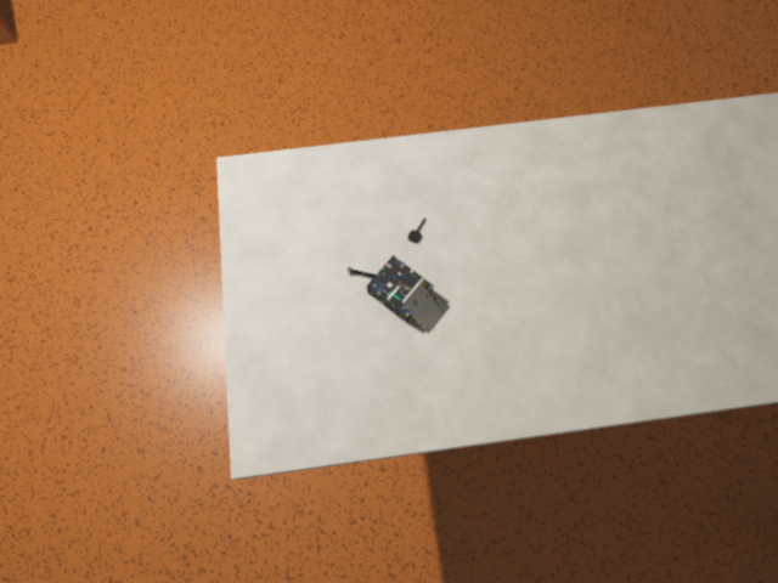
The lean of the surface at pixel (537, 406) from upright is 90 deg.
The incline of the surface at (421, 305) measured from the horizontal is 49 deg.
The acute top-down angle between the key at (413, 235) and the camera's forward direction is 29 deg.
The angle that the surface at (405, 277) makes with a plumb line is 90 deg.
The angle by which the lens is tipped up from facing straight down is 19 deg.
